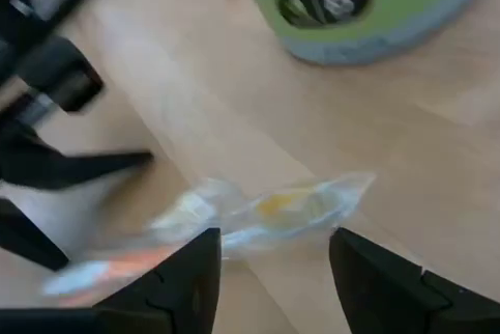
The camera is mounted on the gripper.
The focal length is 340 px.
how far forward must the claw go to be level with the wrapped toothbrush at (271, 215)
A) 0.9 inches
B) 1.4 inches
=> B
